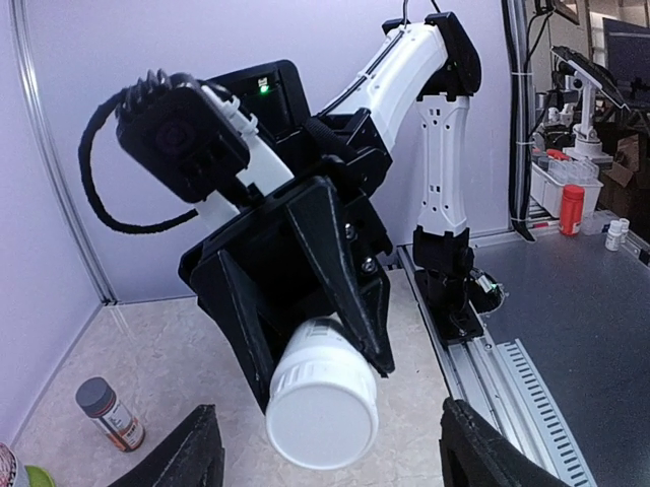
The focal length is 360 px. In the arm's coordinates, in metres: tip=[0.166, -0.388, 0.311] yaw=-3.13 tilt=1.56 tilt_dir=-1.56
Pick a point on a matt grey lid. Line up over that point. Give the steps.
Matt grey lid: at (95, 395)
Spot straight below the gripper: (330, 421)
Gap right in the image: about -0.326 m
Gap up in the image: about 0.175 m
Image right, in the arm's axes = (cos(yaw), sin(yaw)) = (cos(-3.13), sin(-3.13)) = (-1.000, -0.012)
Image up, in the arm's axes = (-sin(yaw), cos(yaw)) = (0.012, -1.000)
Move = gap right * image right + gap up * image up = -0.326 * (-1.000, -0.012) + 0.175 * (0.012, -1.000) = (0.328, -0.171) m
Goal = tip + move = (0.166, -0.388) + (0.328, -0.171) = (0.494, -0.559) m
Length of the move = sqrt(0.328^2 + (-0.171)^2) = 0.370 m
Already lined up (within 0.02 m)? 0.370 >= 0.02, so no
